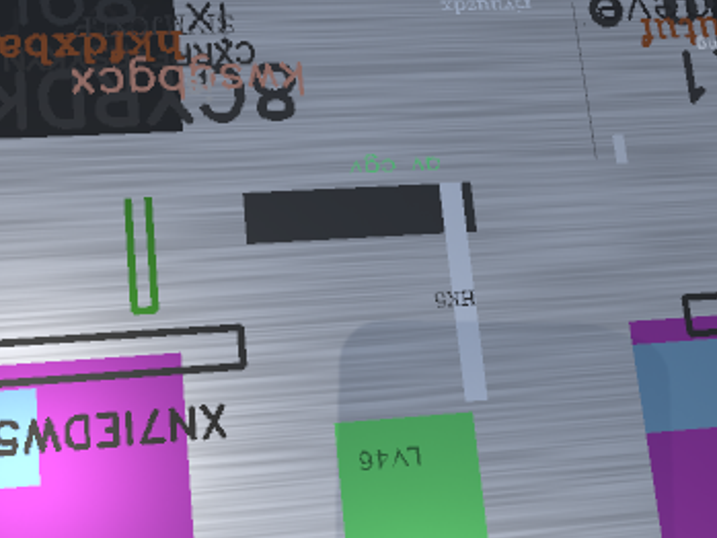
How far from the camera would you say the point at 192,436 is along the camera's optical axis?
0.134 meters

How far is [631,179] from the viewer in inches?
6.49

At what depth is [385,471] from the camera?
0.139 meters

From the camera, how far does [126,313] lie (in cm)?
13.7

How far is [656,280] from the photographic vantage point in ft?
0.525

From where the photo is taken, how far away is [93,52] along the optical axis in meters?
0.149

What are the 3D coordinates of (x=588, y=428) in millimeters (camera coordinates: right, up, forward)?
(44, -31, 149)

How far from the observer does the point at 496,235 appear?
15.6 cm

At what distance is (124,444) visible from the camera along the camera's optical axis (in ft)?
0.429

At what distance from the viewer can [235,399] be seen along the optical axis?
0.450ft

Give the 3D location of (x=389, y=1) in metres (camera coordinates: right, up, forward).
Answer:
(0.006, 0.054, 0.165)
